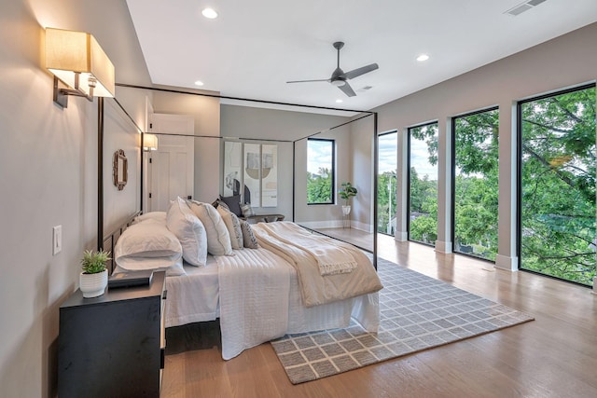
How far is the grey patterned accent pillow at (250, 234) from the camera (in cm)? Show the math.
Endpoints: (245, 220), (250, 248)
Real size ≈ 27.8 cm
Size in the image = √((250 − 245)² + (248 − 220)²) = 28 px
Focal length ≈ 300 px
Distance from the camera = focal length × real size ÷ size in the image = 300 × 27.8 ÷ 28 = 297.9 cm
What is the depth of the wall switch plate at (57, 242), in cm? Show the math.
Endpoints: (57, 225), (57, 254)
Real size ≈ 13.6 cm
Size in the image = 254 − 225 = 29 px
Distance from the camera = focal length × real size ÷ size in the image = 300 × 13.6 ÷ 29 = 140.7 cm
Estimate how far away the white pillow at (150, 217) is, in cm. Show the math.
Endpoints: (133, 218), (166, 217)
Real size ≈ 32.8 cm
Size in the image = √((166 − 133)² + (218 − 217)²) = 33 px
Distance from the camera = focal length × real size ÷ size in the image = 300 × 32.8 ÷ 33 = 298.2 cm
